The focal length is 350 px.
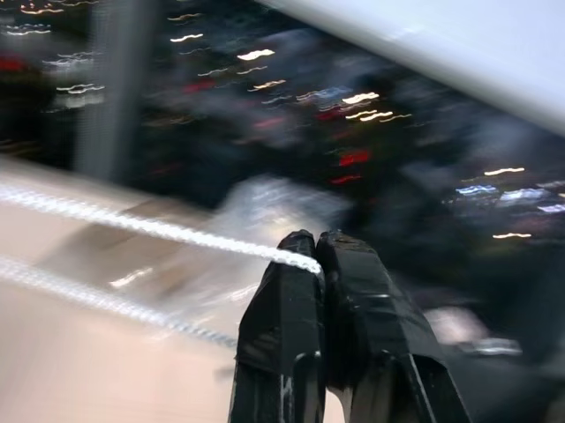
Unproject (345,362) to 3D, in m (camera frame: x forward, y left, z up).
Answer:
(0.060, -0.012, -0.027)

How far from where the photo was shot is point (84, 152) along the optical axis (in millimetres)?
788

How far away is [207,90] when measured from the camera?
0.897 meters

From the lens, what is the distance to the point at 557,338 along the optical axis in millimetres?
796

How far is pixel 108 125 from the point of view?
0.812m

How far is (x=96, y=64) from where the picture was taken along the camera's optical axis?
81.7 cm

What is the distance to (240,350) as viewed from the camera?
59 millimetres

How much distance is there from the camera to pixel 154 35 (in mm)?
848

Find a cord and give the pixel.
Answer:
(160, 227)

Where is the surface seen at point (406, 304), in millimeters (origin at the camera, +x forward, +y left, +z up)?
(63, -23, -17)

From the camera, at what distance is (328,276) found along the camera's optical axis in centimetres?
7.1
